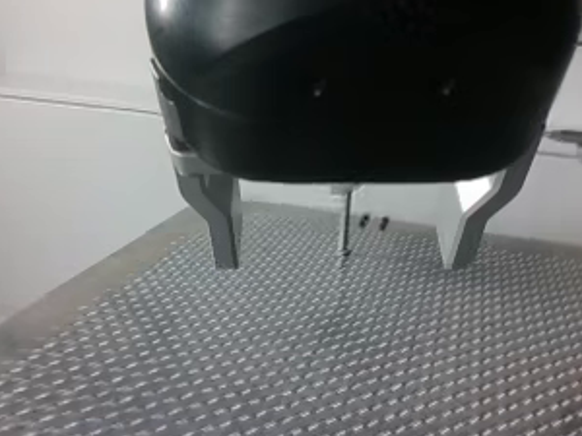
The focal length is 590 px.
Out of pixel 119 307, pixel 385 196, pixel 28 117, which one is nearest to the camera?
pixel 119 307

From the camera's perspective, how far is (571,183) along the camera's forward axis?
1.074m

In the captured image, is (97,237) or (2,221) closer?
(97,237)

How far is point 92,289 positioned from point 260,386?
0.236 meters

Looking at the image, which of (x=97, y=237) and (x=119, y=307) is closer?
(x=119, y=307)

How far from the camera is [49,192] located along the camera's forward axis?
1.612 meters

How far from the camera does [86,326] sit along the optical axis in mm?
536

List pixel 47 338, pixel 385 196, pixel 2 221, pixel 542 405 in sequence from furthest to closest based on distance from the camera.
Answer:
pixel 2 221 → pixel 385 196 → pixel 47 338 → pixel 542 405

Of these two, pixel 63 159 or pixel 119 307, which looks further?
pixel 63 159

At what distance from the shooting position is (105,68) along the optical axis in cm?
172.0

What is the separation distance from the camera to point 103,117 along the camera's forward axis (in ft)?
4.812

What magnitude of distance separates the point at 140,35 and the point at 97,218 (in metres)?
0.519

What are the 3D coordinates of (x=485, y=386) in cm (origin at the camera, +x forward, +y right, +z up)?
(48.0, 16.0, -13.8)

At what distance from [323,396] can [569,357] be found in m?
0.238

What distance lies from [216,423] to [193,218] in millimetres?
435

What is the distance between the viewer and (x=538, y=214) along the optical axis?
3.643ft

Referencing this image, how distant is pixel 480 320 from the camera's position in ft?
1.917

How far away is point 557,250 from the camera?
776mm

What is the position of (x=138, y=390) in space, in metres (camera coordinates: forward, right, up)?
(0.452, -0.117, -0.133)

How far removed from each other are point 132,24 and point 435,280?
130.4cm

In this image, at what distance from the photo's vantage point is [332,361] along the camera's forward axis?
1.652 feet

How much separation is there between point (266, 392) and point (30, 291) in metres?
1.523

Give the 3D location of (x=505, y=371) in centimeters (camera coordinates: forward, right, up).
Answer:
(50.1, 18.3, -13.1)
